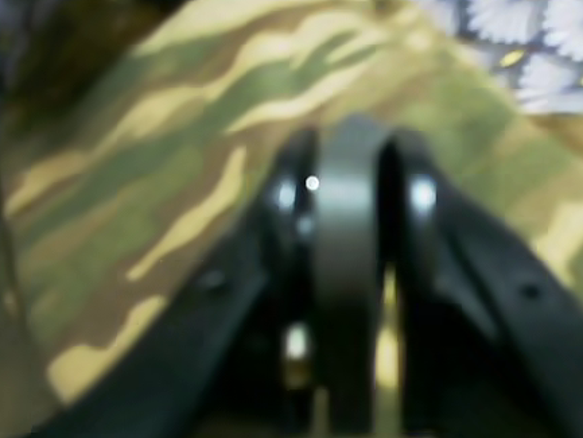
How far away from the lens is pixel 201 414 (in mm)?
68

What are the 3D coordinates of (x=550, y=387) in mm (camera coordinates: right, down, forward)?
(24, 15, 65)

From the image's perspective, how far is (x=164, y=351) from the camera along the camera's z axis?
0.07m

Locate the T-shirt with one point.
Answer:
[186,147]

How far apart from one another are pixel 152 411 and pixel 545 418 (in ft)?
0.11

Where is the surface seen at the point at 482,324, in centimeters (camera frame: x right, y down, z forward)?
(2.1, 1.1, 7.7)

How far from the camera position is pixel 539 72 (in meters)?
0.23

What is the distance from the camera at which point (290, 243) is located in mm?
93

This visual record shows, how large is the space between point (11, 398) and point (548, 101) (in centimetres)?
112.0

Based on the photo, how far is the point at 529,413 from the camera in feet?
0.22

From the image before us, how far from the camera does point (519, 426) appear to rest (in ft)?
0.23

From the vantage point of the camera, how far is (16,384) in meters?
1.18

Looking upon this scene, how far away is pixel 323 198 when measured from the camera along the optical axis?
93 millimetres
